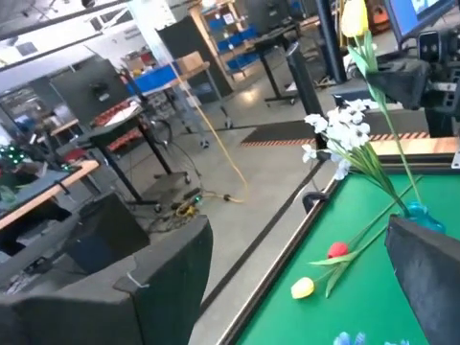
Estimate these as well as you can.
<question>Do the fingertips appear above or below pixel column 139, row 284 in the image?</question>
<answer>above</answer>
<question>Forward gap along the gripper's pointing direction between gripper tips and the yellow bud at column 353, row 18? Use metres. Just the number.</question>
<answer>0.337</answer>
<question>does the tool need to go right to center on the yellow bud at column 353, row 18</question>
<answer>yes</answer>
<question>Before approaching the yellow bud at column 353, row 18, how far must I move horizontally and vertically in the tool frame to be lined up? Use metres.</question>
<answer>right by 0.088 and up by 0.108</answer>
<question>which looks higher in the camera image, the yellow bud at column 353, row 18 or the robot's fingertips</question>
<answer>the yellow bud at column 353, row 18</answer>
